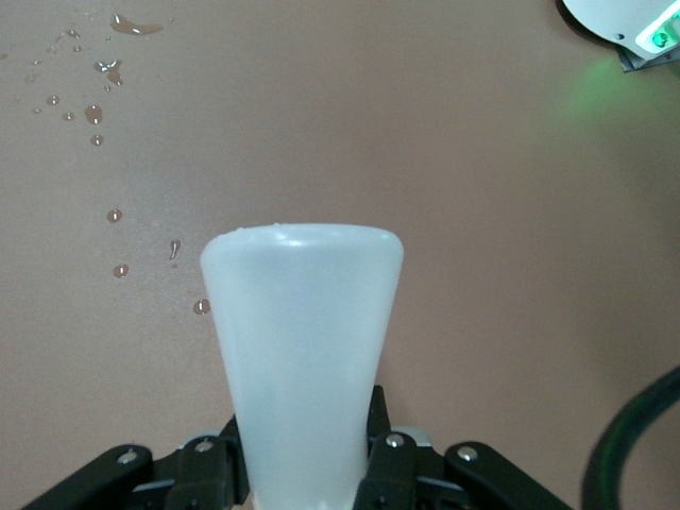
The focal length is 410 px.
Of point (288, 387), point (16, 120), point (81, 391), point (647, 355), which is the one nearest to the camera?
point (288, 387)

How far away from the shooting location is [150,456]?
0.11 meters

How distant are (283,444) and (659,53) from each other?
2.022 feet

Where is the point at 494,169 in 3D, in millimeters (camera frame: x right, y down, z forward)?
(149, -85, 401)

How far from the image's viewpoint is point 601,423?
338mm

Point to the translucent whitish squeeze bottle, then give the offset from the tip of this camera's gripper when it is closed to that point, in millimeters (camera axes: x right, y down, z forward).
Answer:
[303, 360], offset (-1, -28, -40)

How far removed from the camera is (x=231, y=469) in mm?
112

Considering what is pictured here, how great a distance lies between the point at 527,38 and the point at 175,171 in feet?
1.36

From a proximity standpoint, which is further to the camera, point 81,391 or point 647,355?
point 647,355

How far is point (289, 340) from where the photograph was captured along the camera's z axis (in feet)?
0.41

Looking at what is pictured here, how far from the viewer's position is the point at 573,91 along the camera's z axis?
45.4 cm

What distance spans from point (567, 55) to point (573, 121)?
9.3 centimetres

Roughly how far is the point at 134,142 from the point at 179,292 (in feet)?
0.45

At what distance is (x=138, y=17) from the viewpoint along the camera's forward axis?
38.2cm

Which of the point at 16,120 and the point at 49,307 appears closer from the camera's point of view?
the point at 49,307

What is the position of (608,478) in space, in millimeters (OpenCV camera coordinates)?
(210, 176, 322)

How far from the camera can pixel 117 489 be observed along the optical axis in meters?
0.10

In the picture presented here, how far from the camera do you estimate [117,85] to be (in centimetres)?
35.7
